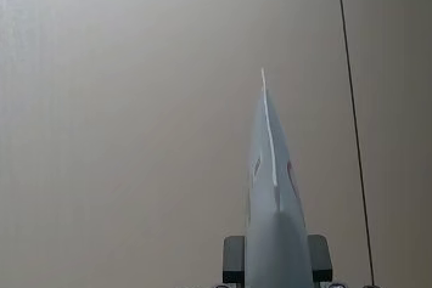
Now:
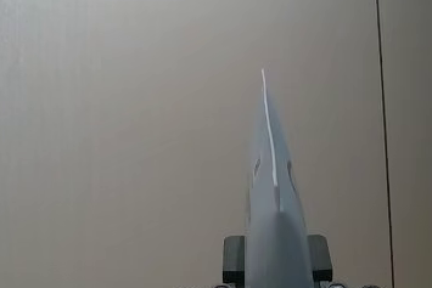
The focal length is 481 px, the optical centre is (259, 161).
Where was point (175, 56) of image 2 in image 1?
[146, 92]
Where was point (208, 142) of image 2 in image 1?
[183, 176]
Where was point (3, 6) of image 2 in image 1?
out of view
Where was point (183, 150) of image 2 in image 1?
[157, 185]
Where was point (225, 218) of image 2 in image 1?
[203, 251]
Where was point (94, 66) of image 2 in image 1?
[63, 107]
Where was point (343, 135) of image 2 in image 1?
[318, 159]
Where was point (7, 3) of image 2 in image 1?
out of view
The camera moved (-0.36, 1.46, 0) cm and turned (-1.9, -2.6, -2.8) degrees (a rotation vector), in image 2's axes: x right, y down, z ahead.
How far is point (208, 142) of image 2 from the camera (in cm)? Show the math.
Same point in image 1: (183, 176)
Lens distortion: small
With the camera's turn undone = (183, 176) rotated by (1.9, 2.6, 2.8) degrees = (205, 157)
Shift in y = 157 - 142 = 15 px
Pixels from centre = 157 - 161 = -4 px
Depth = (focal length * move down - pixels from centre * move ahead) / shift = (481 * 1.46 - (-4) * 0) / 15 = (702.26 - 0) / 15 = 702.26 / 15 = 46.8 cm
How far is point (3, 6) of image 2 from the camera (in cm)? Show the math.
Same point in image 1: out of view, so can't triangulate
Estimated depth ≈ 35.8 cm
